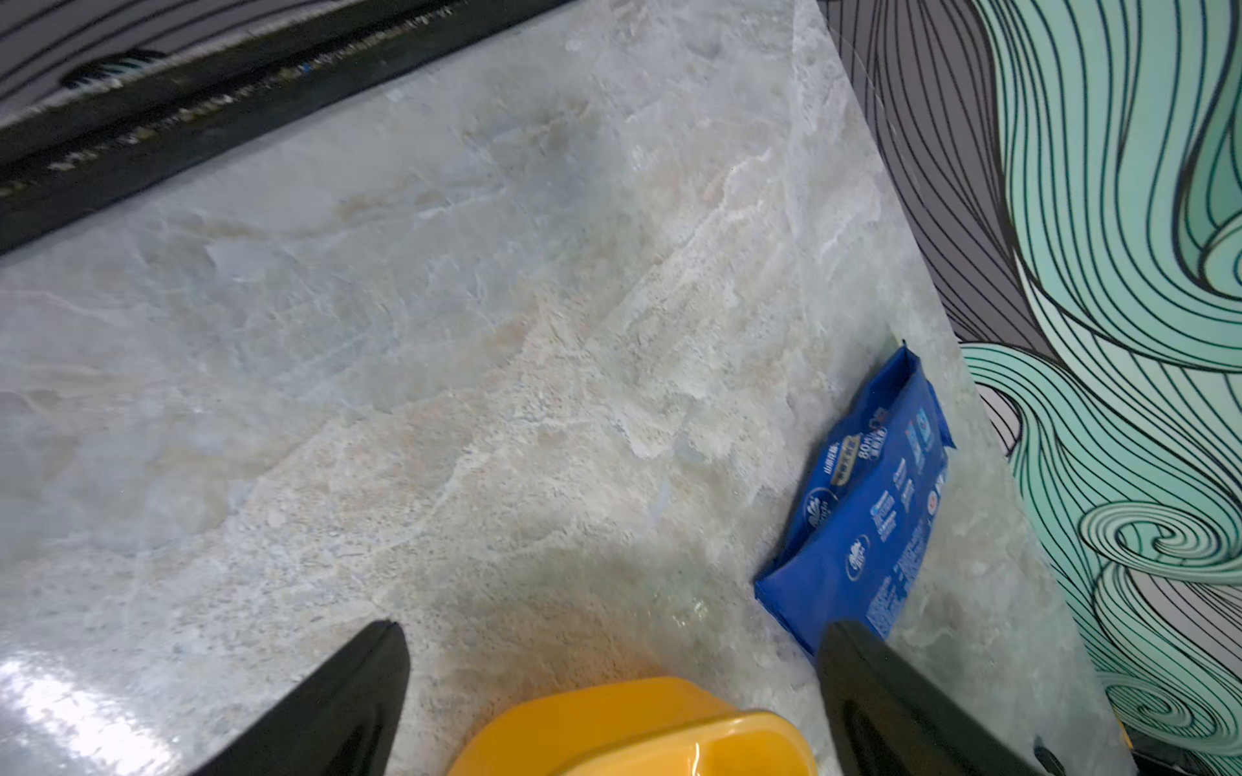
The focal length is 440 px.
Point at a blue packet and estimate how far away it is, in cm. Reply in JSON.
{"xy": [843, 570], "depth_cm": 26.6}
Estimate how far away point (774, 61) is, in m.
0.313
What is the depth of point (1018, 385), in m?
0.457
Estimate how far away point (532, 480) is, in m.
0.201
